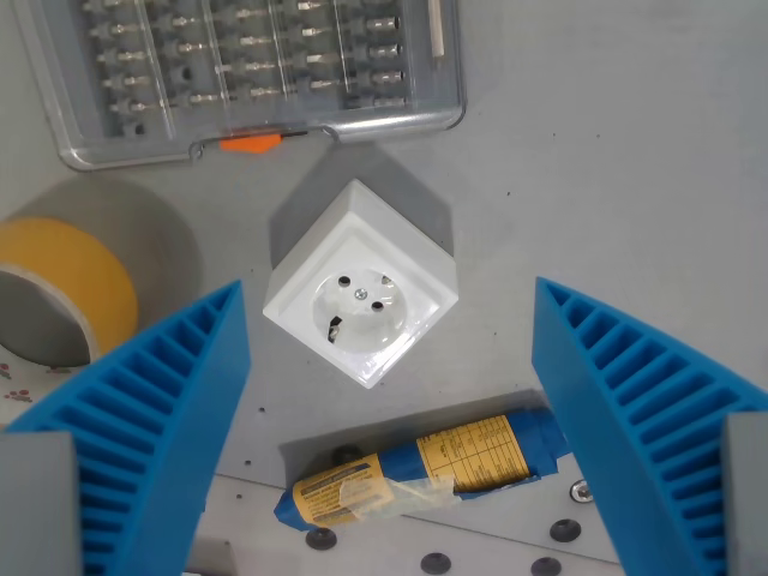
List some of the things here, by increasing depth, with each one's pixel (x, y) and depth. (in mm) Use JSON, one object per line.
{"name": "yellow tape roll", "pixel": [71, 265], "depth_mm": 317}
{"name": "white power socket", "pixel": [363, 285], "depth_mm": 319}
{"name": "blue tube", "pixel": [540, 441], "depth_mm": 364}

